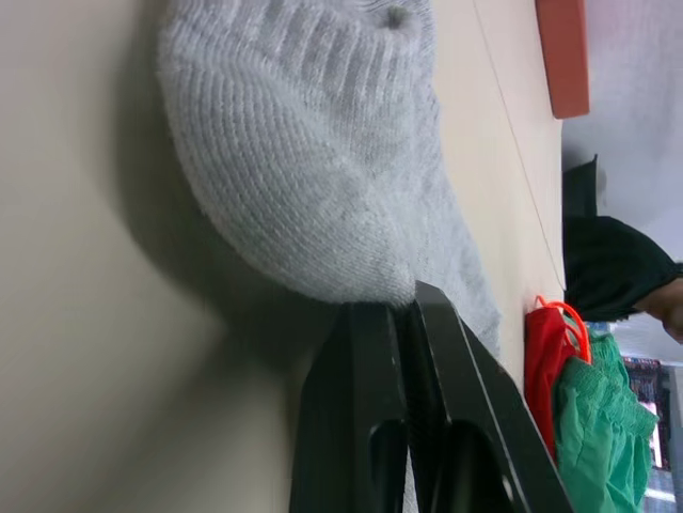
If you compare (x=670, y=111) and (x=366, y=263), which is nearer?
(x=366, y=263)

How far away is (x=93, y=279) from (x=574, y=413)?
349 millimetres

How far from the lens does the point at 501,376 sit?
0.07m

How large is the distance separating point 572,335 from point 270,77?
0.37 meters

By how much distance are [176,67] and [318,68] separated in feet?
0.09

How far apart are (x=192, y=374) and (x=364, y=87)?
0.205 feet

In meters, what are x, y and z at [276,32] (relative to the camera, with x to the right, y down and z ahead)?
(-0.010, -0.036, 0.068)

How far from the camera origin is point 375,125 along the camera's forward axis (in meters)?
0.09

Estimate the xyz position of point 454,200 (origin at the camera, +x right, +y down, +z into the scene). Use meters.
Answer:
(0.044, -0.021, 0.160)

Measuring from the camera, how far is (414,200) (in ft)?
0.41

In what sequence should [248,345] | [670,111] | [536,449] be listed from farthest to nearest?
[670,111], [248,345], [536,449]

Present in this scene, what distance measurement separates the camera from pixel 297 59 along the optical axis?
71mm

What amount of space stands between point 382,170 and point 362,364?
49 millimetres

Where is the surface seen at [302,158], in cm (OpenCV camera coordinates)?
(-0.5, -1.4, 6.1)

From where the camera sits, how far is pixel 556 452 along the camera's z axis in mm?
307

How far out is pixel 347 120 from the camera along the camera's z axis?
81 millimetres

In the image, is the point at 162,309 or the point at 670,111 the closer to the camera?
the point at 162,309

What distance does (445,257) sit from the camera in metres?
0.15

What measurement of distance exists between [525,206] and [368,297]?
32.0 cm

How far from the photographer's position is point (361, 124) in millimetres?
84

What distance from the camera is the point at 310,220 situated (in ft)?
0.20

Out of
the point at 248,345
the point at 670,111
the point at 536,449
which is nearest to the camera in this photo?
the point at 536,449

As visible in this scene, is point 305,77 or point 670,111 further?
point 670,111
